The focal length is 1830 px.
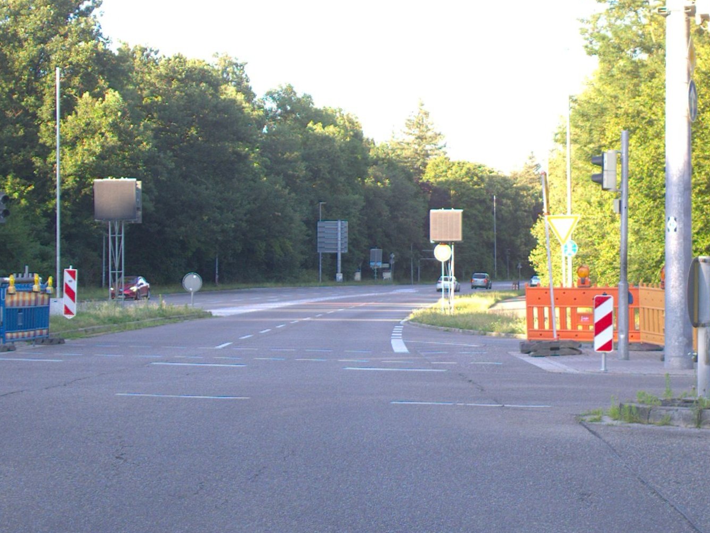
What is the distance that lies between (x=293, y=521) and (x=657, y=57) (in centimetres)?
6210

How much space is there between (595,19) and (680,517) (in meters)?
65.6

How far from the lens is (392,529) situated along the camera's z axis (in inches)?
375

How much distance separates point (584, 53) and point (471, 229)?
10.0m

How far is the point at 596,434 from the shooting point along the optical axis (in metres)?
14.4

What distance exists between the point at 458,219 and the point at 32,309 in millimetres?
33883

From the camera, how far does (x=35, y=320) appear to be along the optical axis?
31.9 metres

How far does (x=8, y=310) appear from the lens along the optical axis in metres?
34.6

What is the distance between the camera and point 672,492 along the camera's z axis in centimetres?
1100

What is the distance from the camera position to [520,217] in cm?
4418

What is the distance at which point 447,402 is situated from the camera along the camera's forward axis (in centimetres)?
1808

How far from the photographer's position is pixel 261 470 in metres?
12.0

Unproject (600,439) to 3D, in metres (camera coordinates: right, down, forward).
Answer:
(1.87, 1.31, 13.92)

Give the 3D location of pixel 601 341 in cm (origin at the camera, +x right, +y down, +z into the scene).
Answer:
(335, 101, 2480)

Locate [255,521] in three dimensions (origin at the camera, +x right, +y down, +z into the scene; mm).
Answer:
(-536, 1363, 9849)

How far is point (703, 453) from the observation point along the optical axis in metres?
13.0
